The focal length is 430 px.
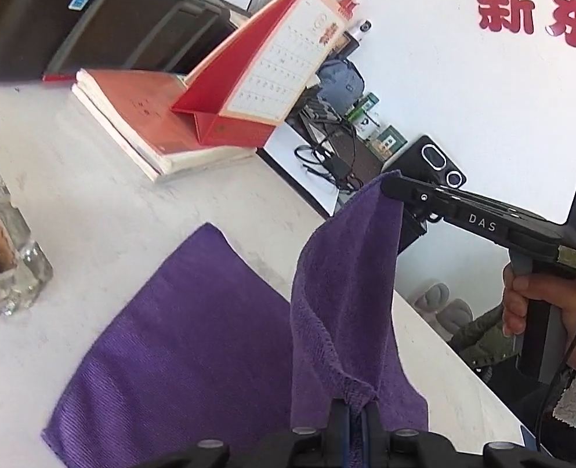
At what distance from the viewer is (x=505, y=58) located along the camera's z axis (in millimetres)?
1820

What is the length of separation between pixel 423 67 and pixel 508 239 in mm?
1911

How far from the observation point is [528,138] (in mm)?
1884

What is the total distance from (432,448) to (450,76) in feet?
7.055

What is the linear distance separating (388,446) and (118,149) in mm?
456

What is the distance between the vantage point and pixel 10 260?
234 millimetres

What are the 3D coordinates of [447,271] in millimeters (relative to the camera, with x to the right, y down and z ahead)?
(829, 182, 2150)

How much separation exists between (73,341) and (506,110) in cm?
213.4

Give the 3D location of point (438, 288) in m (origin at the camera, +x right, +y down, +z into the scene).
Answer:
(0.783, 0.274, 2.148)

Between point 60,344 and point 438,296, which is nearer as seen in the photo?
point 60,344

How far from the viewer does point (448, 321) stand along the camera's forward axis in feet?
7.119

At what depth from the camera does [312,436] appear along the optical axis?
4.05 inches

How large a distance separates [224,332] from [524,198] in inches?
79.99

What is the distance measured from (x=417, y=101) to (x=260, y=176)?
1569mm

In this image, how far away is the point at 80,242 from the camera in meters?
0.331

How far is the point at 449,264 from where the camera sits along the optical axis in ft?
7.015

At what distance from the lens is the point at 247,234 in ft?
1.754

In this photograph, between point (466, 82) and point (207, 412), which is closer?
point (207, 412)

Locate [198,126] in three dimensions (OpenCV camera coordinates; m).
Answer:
(-0.118, -0.141, 0.546)

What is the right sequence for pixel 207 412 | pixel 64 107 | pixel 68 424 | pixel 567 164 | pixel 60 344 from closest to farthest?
pixel 68 424 → pixel 60 344 → pixel 207 412 → pixel 64 107 → pixel 567 164

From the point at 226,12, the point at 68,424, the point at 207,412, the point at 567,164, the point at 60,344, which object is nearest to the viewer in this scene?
the point at 68,424

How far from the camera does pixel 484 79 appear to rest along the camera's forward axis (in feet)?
6.164
